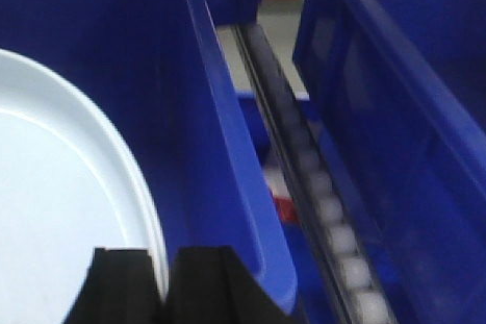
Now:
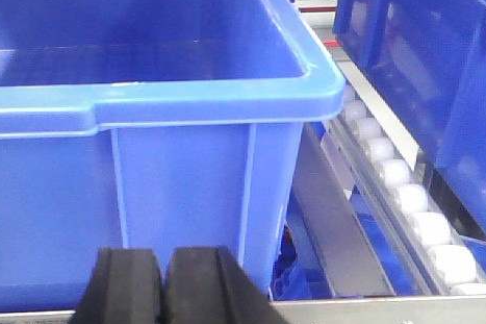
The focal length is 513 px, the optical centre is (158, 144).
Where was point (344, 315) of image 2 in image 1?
out of view
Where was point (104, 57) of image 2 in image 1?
hidden
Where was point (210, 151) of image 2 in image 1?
out of view
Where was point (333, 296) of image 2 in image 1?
out of view
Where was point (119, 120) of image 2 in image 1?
hidden
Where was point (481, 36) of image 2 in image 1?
[429, 144]
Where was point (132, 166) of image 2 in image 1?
out of view
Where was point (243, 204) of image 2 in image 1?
out of view
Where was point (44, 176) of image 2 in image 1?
out of view
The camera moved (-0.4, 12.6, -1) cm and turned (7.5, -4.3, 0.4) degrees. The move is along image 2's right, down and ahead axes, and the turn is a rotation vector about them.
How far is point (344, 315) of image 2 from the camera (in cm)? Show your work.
In image 1: out of view, so can't triangulate
Estimated depth ≈ 31.7 cm
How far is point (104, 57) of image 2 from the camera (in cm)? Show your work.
In image 1: hidden, so can't triangulate
Estimated depth ≈ 66.5 cm
